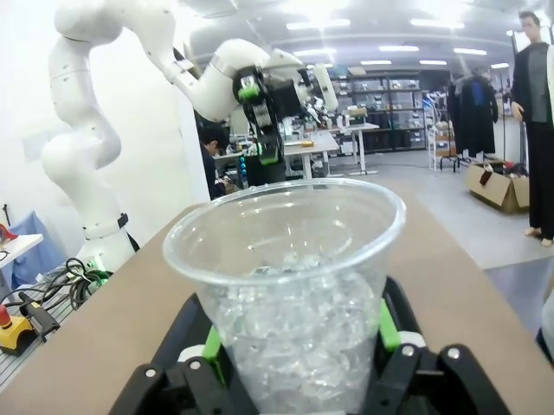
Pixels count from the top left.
(1) Would you say the point at (96, 171) or the point at (394, 339) is farther from the camera?
A. the point at (394, 339)
B. the point at (96, 171)
Solution: B
(2) Could you tell me how far apart the point at (241, 347) and the point at (252, 235) really are?
A. 15 cm
B. 3 cm
C. 2 cm
D. 7 cm
Solution: D
(3) Please compare the point at (241, 347) and the point at (142, 67) and say which is nearer to the camera.
A. the point at (142, 67)
B. the point at (241, 347)
Solution: B
(4) What is the depth value of the point at (401, 365)?
A. 14 cm
B. 6 cm
C. 9 cm
Solution: C
(5) Estimate how far from the lens the point at (440, 263) is.
A. 9 cm
B. 37 cm
C. 18 cm
Solution: B
(6) How far is the point at (252, 235) from where the picture was taken?
A. 16 cm
B. 28 cm
C. 81 cm
D. 48 cm
Solution: A
